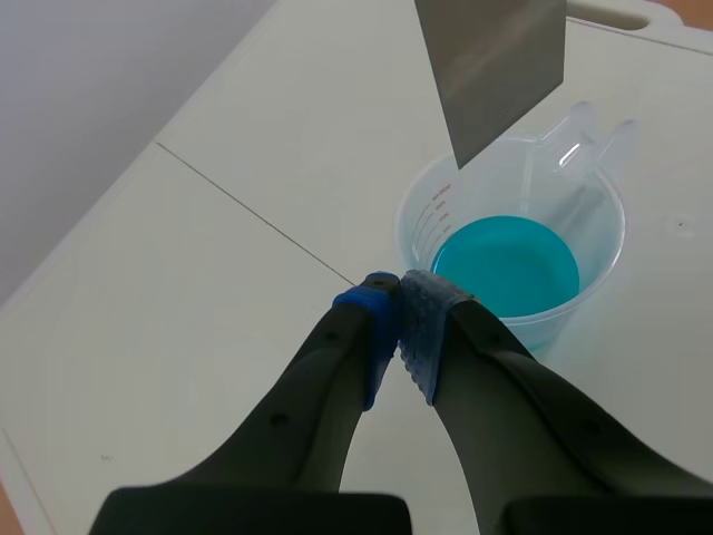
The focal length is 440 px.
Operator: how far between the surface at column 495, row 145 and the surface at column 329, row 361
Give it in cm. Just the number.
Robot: 16.1
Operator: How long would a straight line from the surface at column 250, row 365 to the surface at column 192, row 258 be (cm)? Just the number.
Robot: 10.8
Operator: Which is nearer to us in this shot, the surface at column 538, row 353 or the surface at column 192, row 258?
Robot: surface at column 538, row 353
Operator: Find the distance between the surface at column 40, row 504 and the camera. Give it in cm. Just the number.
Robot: 29.9
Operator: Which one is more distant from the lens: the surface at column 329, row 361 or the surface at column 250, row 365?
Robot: surface at column 250, row 365
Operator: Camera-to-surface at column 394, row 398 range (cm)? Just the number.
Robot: 25.6
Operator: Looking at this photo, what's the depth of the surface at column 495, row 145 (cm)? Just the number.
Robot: 20.7
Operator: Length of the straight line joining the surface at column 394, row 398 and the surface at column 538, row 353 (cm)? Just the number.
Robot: 8.4
